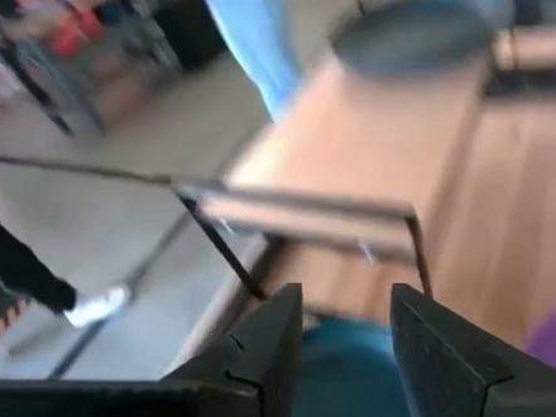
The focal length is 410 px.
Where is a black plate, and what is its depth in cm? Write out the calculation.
Location: (411, 38)
Edge pixels: (335, 53), (487, 22)
Apparent size = sqrt((487 - 335)^2 + (53 - 22)^2) = 155 px
Physical size ≈ 15.7 cm
Depth = focal length * physical size / apparent size = 410 * 15.7 / 155 = 41.5 cm
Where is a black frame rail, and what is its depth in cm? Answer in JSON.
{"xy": [389, 214], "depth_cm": 24.3}
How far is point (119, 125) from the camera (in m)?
3.310
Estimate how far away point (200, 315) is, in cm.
165.3
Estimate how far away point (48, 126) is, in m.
3.803
